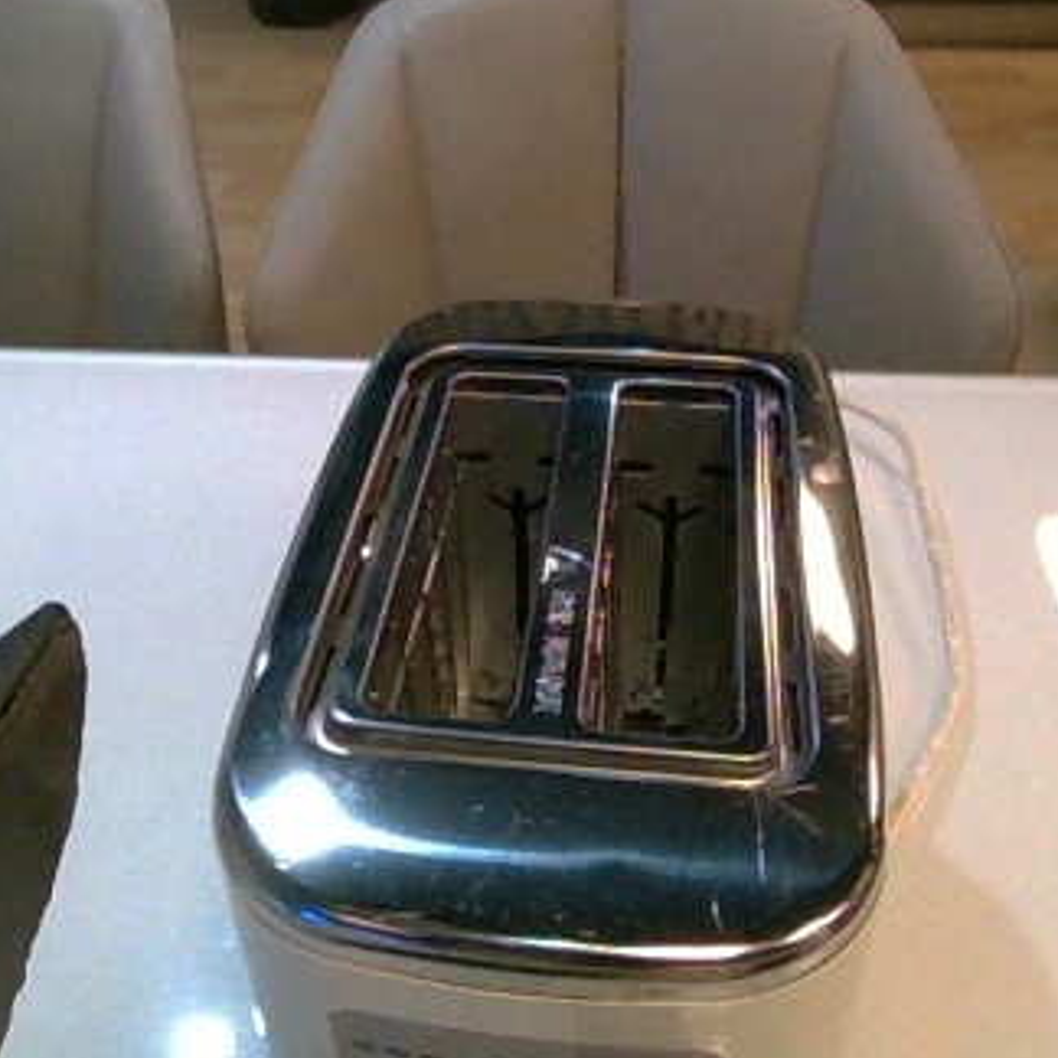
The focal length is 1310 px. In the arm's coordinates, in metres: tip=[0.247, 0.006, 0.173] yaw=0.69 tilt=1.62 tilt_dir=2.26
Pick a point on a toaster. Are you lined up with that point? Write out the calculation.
Toaster: pixel (576, 876)
Where the gripper would land, going straight down: below the image
Offset right in the image ≈ 0.001 m
Offset up in the image ≈ 0.116 m
Image right, in the arm's axes = (cos(yaw), sin(yaw)) = (cos(0.69), sin(0.69)) = (0.771, 0.637)
Image up, in the arm's axes = (-sin(yaw), cos(yaw)) = (-0.637, 0.771)
Move = offset right × image right + offset up × image up = 0.001 × (0.771, 0.637) + 0.116 × (-0.637, 0.771) = (-0.073, 0.090) m
Goal = tip + move = (0.247, 0.006) + (-0.073, 0.090) = (0.174, 0.096) m
Length of the move = √((-0.073)² + 0.090²) = 0.116 m
Lined up (within 0.02 m)? 0.116 ≥ 0.02, so no
